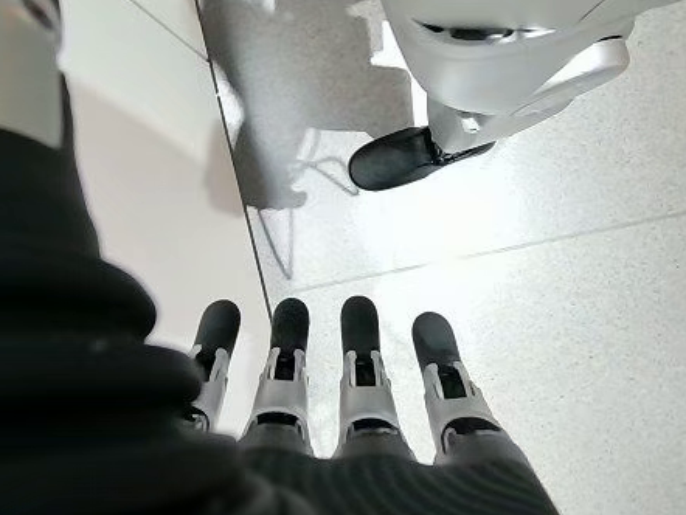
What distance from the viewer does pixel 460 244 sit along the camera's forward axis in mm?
633

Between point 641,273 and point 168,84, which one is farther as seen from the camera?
point 641,273

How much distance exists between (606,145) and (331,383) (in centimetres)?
45.2

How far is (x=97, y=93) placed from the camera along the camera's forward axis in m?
0.28

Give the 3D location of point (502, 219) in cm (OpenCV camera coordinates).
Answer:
(19.9, -4.9, 63.1)

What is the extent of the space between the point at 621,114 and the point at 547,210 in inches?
5.68

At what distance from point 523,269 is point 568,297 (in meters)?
0.06

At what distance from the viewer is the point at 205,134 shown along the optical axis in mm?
460

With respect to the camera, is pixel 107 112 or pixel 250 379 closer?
pixel 107 112

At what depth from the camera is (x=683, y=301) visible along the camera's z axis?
647mm

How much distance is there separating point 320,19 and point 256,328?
1.269ft

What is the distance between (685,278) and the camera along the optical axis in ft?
2.11

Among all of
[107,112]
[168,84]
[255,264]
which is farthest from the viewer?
[255,264]

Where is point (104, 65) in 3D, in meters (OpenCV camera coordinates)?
(-0.150, -0.121, 0.293)

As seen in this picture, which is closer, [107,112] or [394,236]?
[107,112]

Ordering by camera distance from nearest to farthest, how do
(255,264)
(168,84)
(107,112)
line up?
(107,112)
(168,84)
(255,264)

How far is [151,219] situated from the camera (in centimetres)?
31.7

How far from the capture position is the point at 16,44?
0.07 m

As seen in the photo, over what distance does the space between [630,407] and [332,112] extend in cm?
52.0

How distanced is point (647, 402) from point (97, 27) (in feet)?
2.36

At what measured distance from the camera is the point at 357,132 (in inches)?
24.10

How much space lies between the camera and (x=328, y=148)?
61.3 cm

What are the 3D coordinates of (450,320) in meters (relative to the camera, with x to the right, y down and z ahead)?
(0.136, 0.079, 0.643)
